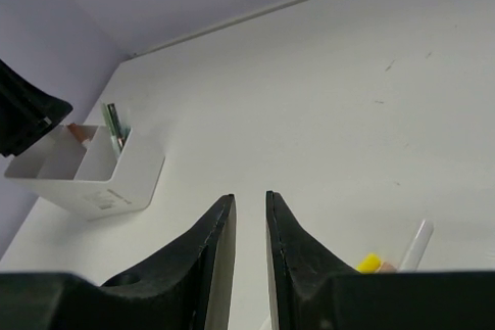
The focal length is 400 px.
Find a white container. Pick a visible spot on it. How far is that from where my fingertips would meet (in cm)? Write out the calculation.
Where the fingertips would meet: pixel (250, 203), depth ≈ 14.9 cm
White container: pixel (91, 183), depth ≈ 49.9 cm
Forward = object depth - fingertip depth = 49.9 - 14.9 = 35.0 cm
Right of the fingertips ≈ -21.0 cm
Down from the fingertips ≈ 2.1 cm
Distance = √(forward² + right² + down²) = √(35.0² + (-21.0)² + 2.1²) = 40.9 cm
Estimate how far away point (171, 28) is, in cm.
84.0
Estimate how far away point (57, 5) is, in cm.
82.7
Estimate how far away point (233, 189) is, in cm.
47.9
